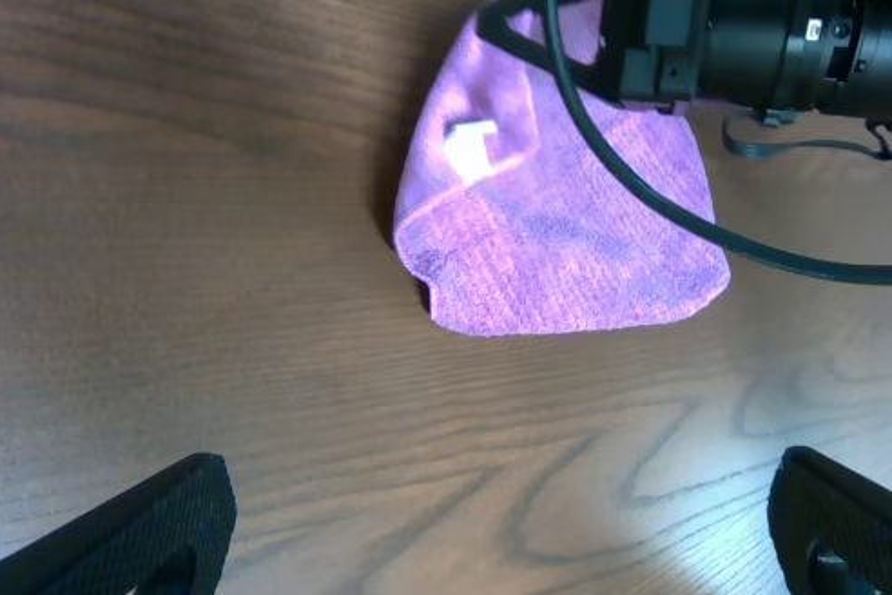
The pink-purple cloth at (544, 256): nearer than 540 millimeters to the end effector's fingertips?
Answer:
yep
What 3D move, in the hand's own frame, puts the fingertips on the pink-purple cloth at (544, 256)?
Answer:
right 33 millimeters, down 79 millimeters and forward 257 millimeters
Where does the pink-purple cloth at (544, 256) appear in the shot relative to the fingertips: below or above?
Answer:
above
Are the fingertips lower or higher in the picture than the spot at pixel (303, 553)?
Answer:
higher
